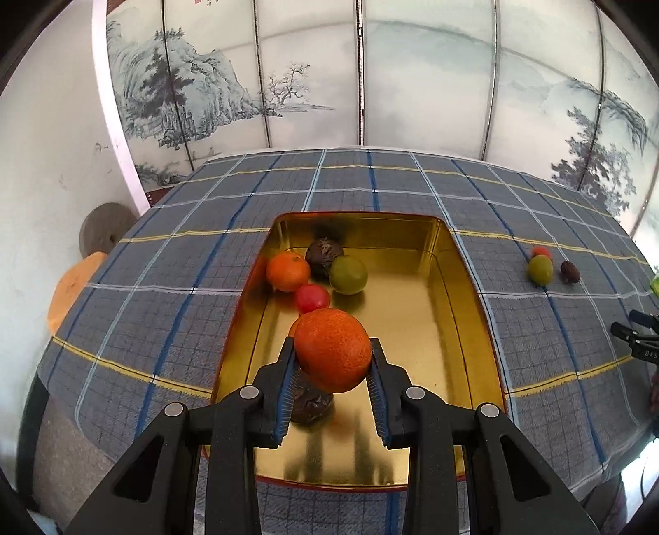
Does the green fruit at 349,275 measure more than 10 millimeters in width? yes
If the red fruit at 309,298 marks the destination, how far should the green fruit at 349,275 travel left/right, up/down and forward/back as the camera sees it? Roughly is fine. 32 millimeters left, then 18 millimeters down, then 14 millimeters back
